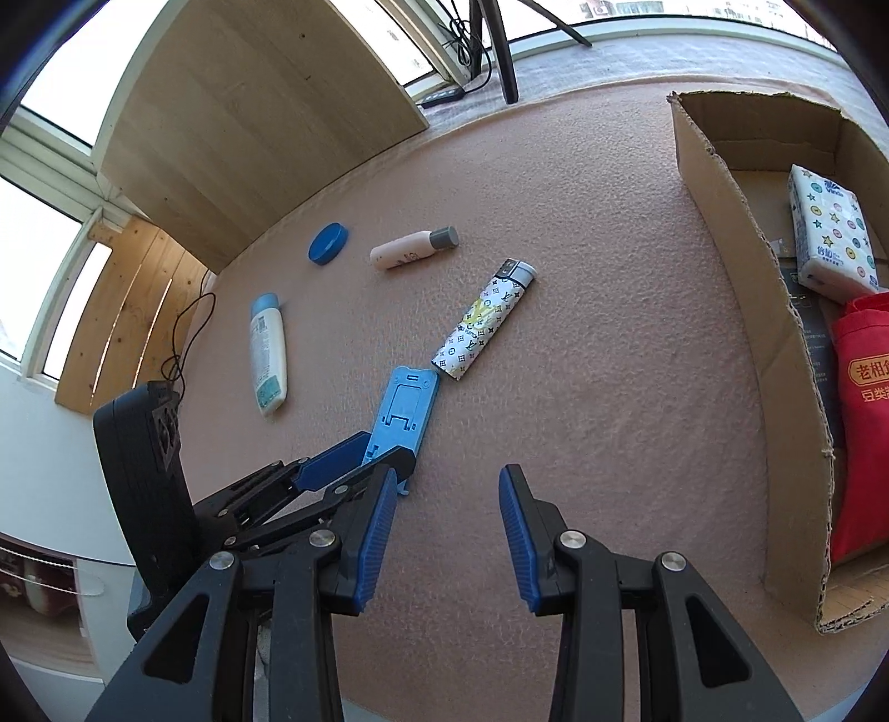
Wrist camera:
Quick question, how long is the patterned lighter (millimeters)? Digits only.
81
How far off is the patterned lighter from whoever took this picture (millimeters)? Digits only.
194
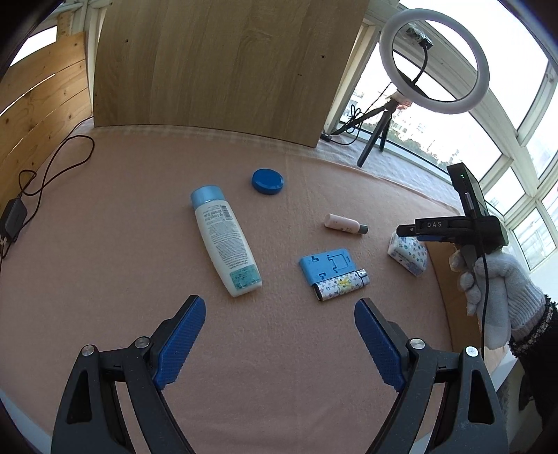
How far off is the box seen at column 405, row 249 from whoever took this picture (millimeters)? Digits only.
303
